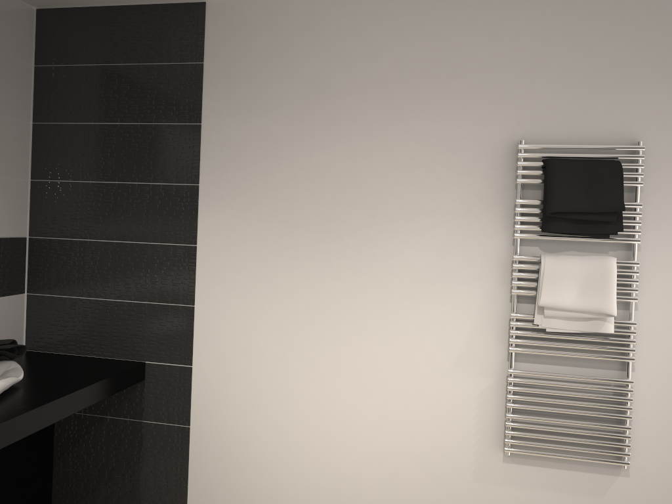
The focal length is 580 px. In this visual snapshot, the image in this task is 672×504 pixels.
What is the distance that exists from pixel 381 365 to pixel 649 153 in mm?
1381

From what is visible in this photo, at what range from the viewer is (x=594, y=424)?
2295mm

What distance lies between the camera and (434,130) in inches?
96.8

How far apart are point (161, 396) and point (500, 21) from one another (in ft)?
7.35

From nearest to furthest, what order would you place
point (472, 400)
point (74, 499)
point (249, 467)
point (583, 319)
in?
point (583, 319)
point (472, 400)
point (249, 467)
point (74, 499)

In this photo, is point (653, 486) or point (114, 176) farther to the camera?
point (114, 176)

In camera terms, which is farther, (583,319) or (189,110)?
(189,110)

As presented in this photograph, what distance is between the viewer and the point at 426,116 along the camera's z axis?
2.46 metres

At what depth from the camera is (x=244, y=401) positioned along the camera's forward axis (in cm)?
264

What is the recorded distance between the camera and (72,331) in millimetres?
2813

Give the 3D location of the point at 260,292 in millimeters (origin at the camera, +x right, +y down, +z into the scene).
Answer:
(-339, 268, 2621)

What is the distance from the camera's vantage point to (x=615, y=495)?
2.32m

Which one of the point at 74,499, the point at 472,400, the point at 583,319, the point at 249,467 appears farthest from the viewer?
the point at 74,499

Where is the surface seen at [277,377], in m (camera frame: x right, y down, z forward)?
(-0.26, 0.65, 2.61)

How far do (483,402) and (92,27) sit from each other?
2480 millimetres

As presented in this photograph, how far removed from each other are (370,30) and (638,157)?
1206 millimetres

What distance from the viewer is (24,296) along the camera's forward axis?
2.86 m

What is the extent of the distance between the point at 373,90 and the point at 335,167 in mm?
370

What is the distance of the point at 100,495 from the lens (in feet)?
9.15

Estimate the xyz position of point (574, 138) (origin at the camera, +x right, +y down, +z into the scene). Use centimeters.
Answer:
(96, -38, 235)

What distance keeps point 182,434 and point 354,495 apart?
0.84 meters

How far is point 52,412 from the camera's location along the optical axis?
2.11 m
